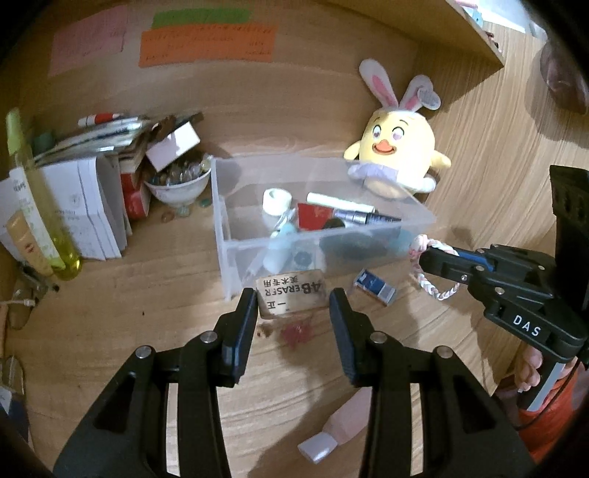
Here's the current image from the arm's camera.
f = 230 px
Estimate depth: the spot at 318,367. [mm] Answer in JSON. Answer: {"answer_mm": 175}
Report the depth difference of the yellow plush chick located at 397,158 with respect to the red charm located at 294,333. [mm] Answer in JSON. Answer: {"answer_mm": 147}
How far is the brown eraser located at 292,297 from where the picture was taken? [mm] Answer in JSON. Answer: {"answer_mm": 120}
